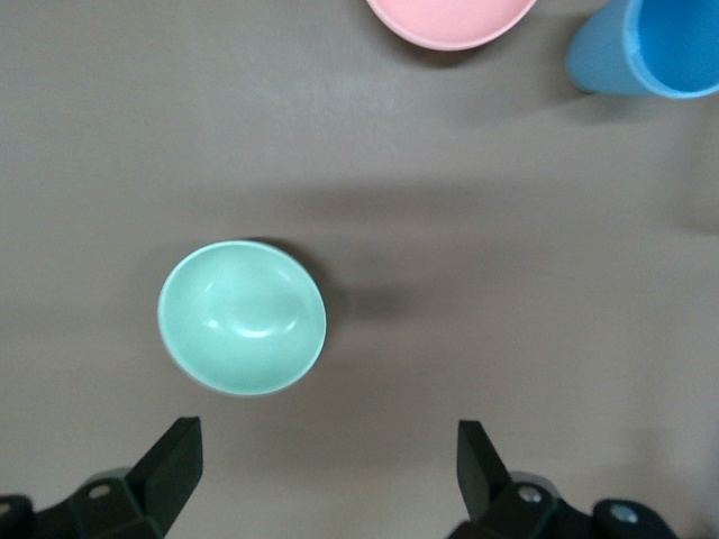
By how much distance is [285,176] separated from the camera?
0.372 metres

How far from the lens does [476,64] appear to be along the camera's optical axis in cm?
34.7

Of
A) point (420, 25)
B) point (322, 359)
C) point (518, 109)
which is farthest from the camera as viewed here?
point (322, 359)

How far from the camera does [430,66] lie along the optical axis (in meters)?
0.347

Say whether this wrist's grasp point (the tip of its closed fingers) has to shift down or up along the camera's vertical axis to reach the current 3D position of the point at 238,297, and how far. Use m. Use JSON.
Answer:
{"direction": "up", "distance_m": 0.036}

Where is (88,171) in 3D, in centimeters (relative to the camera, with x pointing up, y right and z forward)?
(8.6, -23.4, 36.8)

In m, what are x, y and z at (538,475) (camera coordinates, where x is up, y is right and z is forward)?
(-0.220, 0.190, 0.465)

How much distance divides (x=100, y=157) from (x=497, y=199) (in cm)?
34.1

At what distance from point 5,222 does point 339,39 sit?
1.087ft

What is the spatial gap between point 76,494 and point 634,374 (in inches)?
18.68

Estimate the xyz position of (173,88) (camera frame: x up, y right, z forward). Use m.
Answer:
(0.149, -0.153, 0.350)

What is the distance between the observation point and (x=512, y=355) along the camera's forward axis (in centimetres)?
42.3

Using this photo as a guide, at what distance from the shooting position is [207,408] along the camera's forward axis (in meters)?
0.439

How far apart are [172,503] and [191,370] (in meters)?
0.263

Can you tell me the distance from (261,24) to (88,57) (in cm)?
14.1

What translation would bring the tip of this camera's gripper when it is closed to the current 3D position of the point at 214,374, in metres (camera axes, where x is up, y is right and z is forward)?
(-0.031, -0.120, 0.219)

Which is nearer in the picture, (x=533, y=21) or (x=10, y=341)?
(x=533, y=21)

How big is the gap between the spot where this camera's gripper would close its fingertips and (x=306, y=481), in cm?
34.7

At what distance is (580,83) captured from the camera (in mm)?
343

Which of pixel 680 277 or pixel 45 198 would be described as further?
pixel 680 277

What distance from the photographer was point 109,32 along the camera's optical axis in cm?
33.7

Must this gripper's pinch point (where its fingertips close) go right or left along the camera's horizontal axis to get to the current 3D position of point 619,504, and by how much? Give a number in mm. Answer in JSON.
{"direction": "right", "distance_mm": 69}

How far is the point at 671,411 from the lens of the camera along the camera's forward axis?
0.444 metres

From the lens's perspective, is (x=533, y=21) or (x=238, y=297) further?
(x=238, y=297)

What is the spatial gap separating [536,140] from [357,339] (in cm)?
23.8

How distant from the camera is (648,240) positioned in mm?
391

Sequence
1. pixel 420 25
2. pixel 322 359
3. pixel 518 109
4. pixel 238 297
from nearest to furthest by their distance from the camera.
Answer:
pixel 420 25 < pixel 518 109 < pixel 238 297 < pixel 322 359
